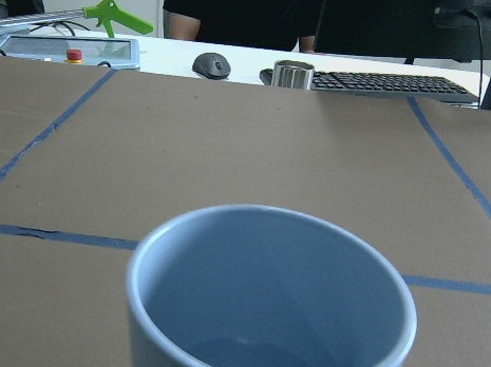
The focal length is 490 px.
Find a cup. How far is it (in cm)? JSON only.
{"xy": [267, 333], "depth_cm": 18.9}
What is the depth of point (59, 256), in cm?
30.4
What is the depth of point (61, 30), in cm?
118.2
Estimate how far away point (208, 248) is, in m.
0.169
